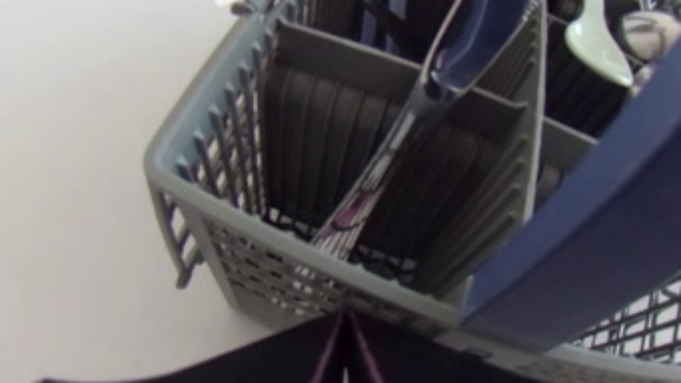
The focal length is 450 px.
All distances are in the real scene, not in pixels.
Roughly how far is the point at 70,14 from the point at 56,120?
0.318 ft

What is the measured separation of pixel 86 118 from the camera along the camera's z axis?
8.71 inches

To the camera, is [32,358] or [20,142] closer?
[32,358]

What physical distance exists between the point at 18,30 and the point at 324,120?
0.260 metres

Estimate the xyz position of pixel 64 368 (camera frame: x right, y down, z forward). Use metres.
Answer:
(-0.121, 0.077, 0.160)

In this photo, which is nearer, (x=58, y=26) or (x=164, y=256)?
(x=164, y=256)

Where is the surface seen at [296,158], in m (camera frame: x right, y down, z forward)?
(-0.017, -0.012, 0.170)

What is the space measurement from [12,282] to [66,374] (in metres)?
0.055

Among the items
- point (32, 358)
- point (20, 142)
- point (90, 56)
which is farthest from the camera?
point (90, 56)

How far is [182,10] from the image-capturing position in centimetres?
26.8

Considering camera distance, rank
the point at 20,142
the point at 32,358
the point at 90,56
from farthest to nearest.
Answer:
the point at 90,56
the point at 20,142
the point at 32,358

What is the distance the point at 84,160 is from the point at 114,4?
0.129 m

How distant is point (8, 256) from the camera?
179 mm

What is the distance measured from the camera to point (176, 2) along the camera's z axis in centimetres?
27.1

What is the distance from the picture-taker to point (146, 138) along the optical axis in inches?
8.65

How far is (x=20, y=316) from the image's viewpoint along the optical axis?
16.7 cm

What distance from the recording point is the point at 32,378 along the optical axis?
0.510 ft

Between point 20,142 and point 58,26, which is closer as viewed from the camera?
point 20,142

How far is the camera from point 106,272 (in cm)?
18.4

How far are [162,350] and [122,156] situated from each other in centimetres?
10.1

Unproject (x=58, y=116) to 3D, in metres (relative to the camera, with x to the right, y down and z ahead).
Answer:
(-0.160, -0.043, 0.219)

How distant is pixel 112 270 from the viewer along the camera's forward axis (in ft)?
0.608
